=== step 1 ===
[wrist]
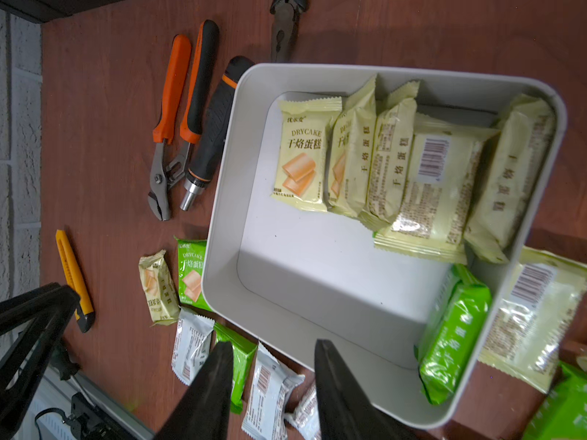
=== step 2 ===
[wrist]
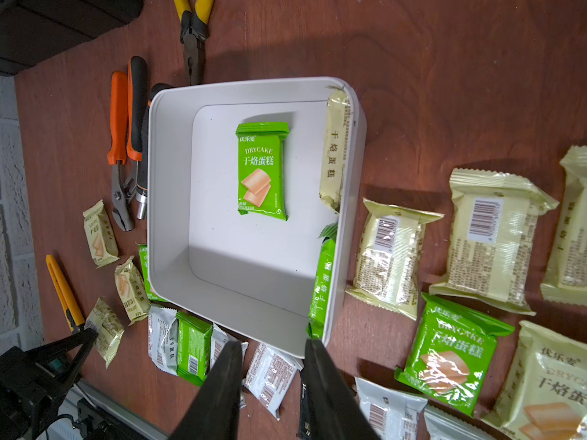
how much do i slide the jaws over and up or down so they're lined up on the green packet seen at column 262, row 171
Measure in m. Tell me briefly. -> The offset is 0.016 metres left and 0.022 metres up.
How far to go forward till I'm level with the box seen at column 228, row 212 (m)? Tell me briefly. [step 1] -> Roughly 0.139 metres ahead of the tips.
